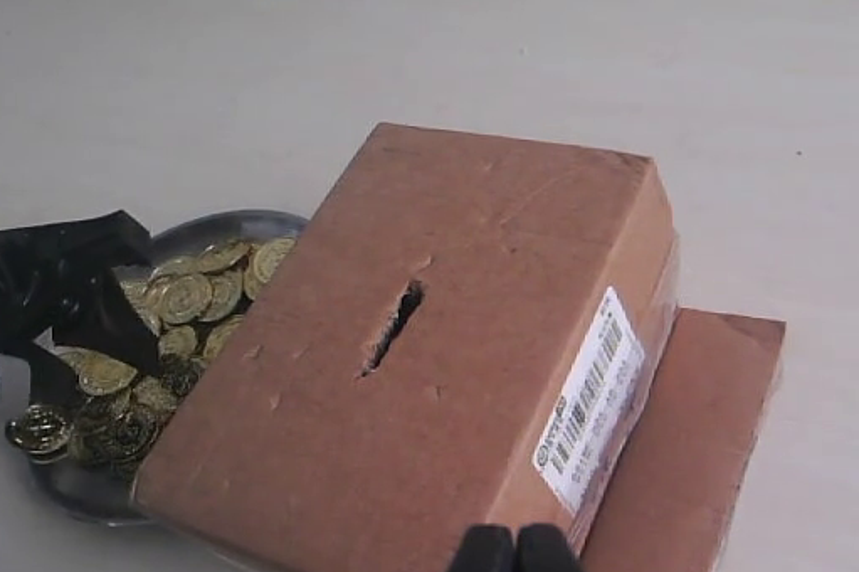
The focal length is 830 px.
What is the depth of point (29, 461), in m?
0.447
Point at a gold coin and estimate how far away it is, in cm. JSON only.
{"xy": [189, 295], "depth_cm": 48.5}
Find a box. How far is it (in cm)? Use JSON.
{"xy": [436, 372], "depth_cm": 29.0}
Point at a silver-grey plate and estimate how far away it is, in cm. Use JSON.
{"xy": [93, 497], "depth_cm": 42.5}
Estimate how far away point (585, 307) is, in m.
0.290
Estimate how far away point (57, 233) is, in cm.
37.4
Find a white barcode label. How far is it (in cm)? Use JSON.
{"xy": [604, 372], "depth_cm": 30.7}
